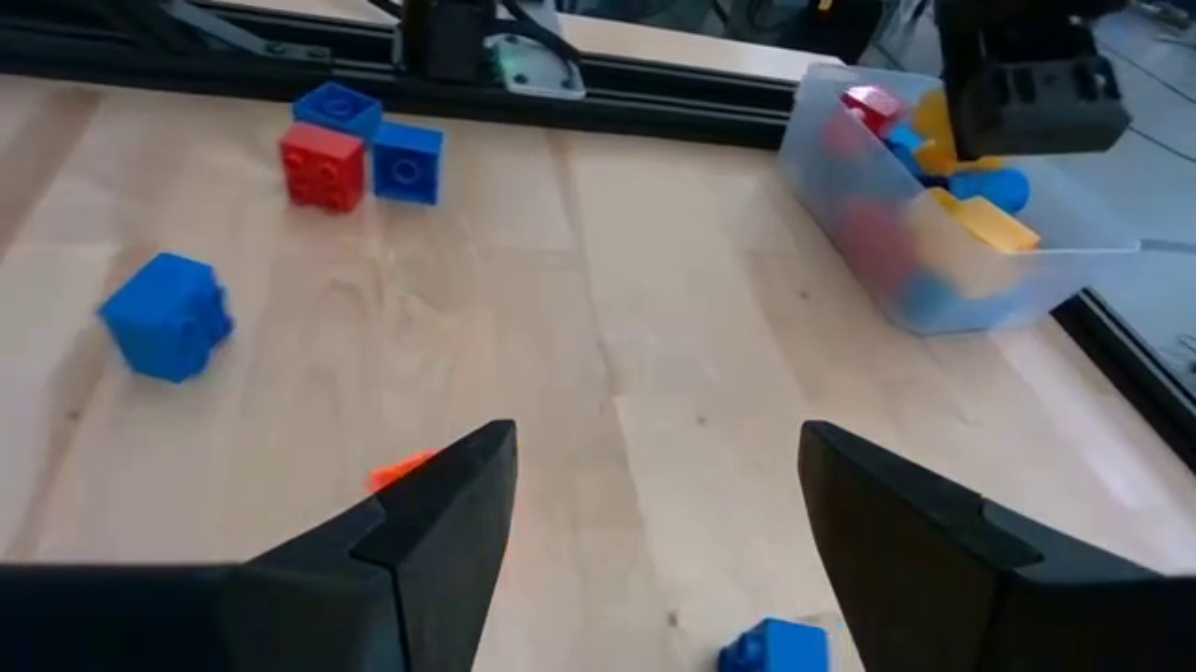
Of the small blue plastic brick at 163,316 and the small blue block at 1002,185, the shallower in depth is the small blue plastic brick.
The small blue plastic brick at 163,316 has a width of 1.6 inches.
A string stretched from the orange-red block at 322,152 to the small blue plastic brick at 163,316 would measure 4.3 inches.
